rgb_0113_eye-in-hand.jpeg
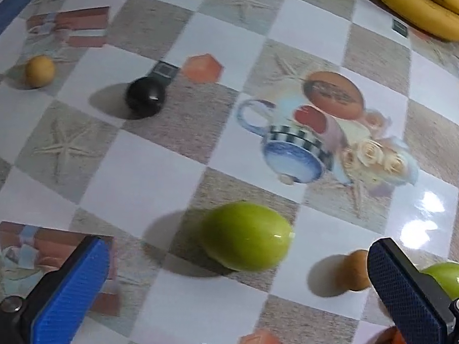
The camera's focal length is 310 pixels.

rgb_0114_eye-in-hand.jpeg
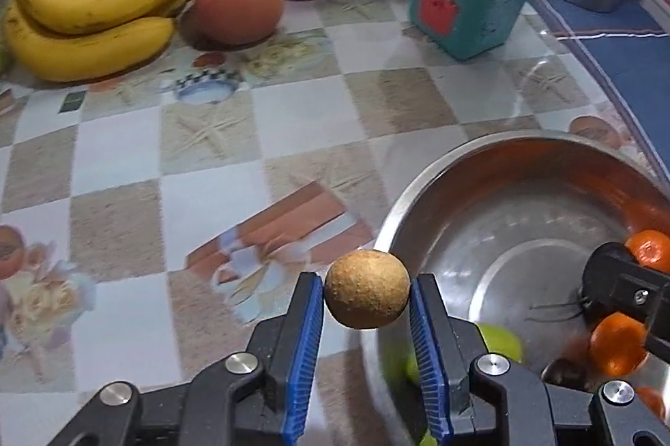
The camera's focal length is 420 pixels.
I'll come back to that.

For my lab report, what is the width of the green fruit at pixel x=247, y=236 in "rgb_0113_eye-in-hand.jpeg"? Just about 2.0 in.
